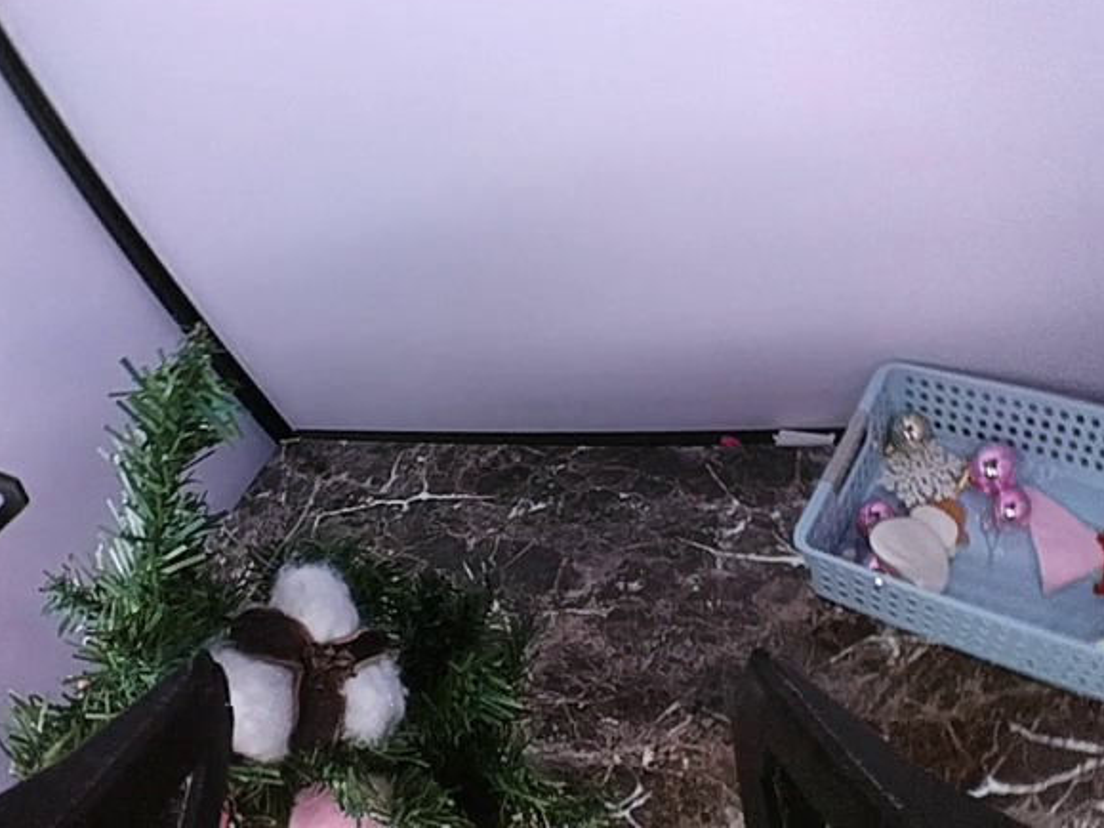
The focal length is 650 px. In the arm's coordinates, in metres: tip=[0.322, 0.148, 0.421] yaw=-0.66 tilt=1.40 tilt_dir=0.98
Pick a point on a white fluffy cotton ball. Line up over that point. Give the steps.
White fluffy cotton ball: pixel (262, 685)
Spot straight below the gripper: below the image
Offset right in the image ≈ -0.096 m
Offset up in the image ≈ 0.041 m
Image right, in the arm's axes = (cos(yaw), sin(yaw)) = (cos(-0.66), sin(-0.66)) = (0.790, -0.613)
Image up, in the arm's axes = (-sin(yaw), cos(yaw)) = (0.613, 0.790)
Move = offset right × image right + offset up × image up = -0.096 × (0.790, -0.613) + 0.041 × (0.613, 0.790) = (-0.051, 0.091) m
Target = tip + move = (0.322, 0.148) + (-0.051, 0.091) = (0.271, 0.239) m
Length of the move = √((-0.051)² + 0.091²) = 0.104 m
Lined up before the move (within 0.02 m)? 0.104 ≥ 0.02, so no
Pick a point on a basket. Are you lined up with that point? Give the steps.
Basket: pixel (996, 617)
Spot straight below the gripper: below the image
Offset right in the image ≈ 0.217 m
Offset up in the image ≈ 0.114 m
Image right, in the arm's axes = (cos(yaw), sin(yaw)) = (cos(-0.66), sin(-0.66)) = (0.790, -0.613)
Image up, in the arm's axes = (-sin(yaw), cos(yaw)) = (0.613, 0.790)
Move = offset right × image right + offset up × image up = 0.217 × (0.790, -0.613) + 0.114 × (0.613, 0.790) = (0.241, -0.043) m
Target = tip + move = (0.322, 0.148) + (0.241, -0.043) = (0.563, 0.105) m
Length of the move = √(0.241² + (-0.043)²) = 0.245 m
Lined up (within 0.02 m)? 0.245 ≥ 0.02, so no
